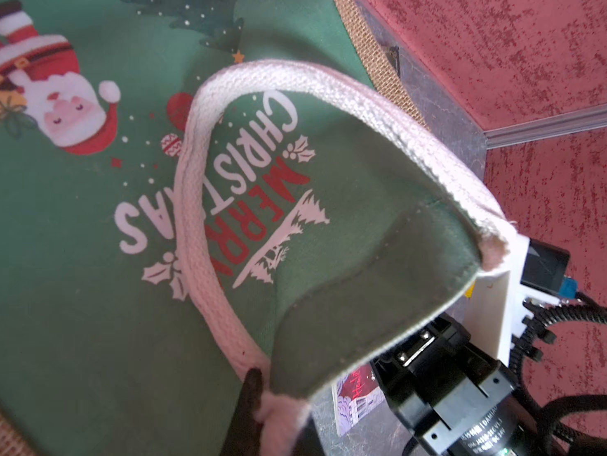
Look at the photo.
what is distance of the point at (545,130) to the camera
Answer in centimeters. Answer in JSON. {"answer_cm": 71.7}
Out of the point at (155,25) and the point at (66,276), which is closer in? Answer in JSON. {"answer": "point at (66,276)"}
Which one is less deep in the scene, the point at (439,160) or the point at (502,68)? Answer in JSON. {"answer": "point at (439,160)"}
